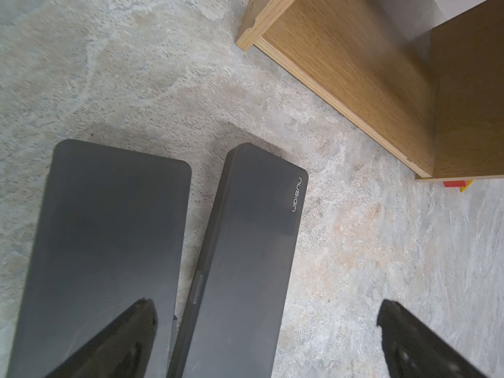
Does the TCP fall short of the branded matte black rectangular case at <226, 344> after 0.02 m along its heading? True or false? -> true
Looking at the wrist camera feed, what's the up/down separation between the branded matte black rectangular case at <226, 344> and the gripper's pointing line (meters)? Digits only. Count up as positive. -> -0.081
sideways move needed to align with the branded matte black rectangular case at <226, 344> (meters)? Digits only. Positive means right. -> -0.028
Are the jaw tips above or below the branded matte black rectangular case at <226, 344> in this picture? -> above
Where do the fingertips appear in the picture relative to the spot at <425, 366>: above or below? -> above
